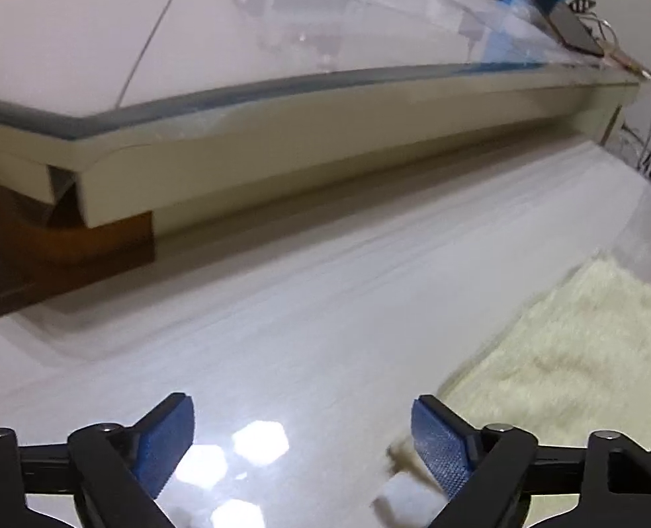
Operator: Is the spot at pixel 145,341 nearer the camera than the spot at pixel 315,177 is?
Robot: Yes
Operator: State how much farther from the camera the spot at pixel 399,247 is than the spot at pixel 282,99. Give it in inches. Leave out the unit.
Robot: 2.3
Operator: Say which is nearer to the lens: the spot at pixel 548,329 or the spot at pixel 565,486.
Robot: spot at pixel 565,486
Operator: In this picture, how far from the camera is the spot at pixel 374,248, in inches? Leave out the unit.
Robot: 13.3
